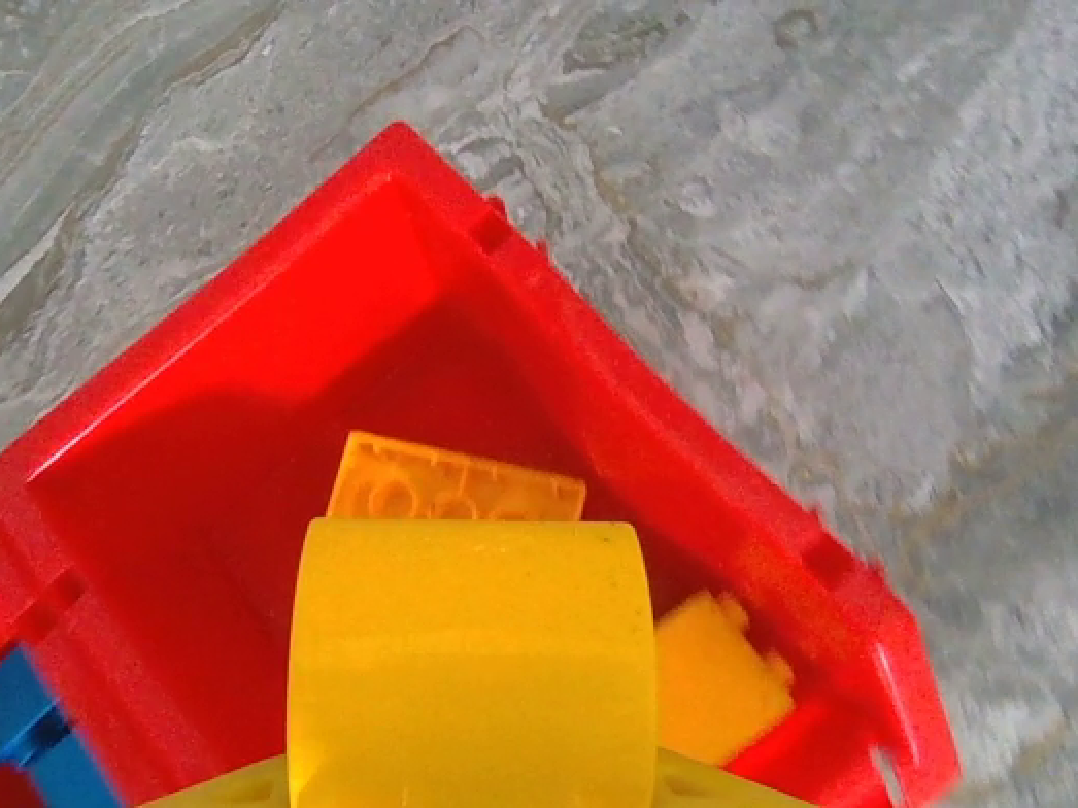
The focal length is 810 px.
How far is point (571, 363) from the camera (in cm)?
16.0
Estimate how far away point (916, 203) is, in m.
0.23
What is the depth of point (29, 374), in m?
0.26
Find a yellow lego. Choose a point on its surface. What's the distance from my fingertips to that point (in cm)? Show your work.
Where the fingertips would meet: pixel (460, 800), depth ≈ 9.3 cm
Yellow lego: pixel (390, 479), depth ≈ 21.0 cm
Ahead = object depth − fingertip depth = 21.0 − 9.3 = 11.7 cm
Right of the fingertips ≈ -1.6 cm
Down from the fingertips ≈ -3.9 cm
Straight-line distance = √(ahead² + right² + down²) = √(11.7² + (-1.6)² + (-3.9)²) = 12.4 cm
